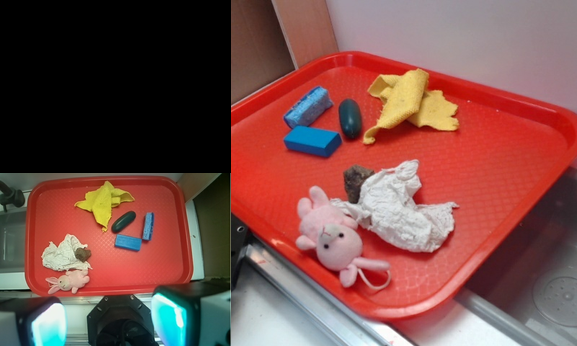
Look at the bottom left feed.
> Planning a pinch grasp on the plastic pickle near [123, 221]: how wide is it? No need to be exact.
3cm.
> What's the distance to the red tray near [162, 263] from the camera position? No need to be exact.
29cm.
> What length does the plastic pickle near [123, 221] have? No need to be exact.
7cm.
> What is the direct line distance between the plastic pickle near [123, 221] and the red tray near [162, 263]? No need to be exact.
14cm.
